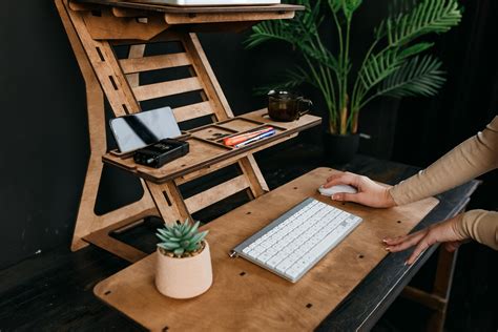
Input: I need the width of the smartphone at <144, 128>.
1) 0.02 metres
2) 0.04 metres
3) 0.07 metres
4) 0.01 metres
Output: 3
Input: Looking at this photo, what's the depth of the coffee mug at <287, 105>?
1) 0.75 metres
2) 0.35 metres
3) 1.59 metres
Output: 3
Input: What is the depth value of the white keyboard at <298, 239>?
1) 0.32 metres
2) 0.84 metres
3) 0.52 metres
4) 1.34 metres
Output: 4
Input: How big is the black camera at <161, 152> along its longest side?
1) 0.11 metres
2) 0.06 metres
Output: 1
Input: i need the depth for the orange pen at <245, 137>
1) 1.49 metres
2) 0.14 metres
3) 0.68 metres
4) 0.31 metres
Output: 1
